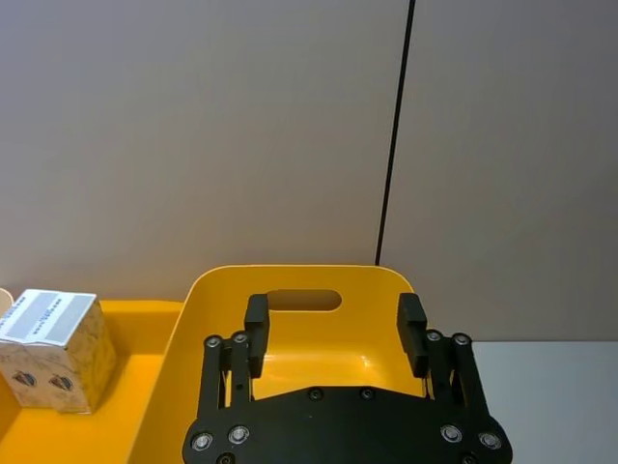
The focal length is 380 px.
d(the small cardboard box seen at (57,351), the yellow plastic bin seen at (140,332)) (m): 0.095
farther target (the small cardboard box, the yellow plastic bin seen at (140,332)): yellow plastic bin
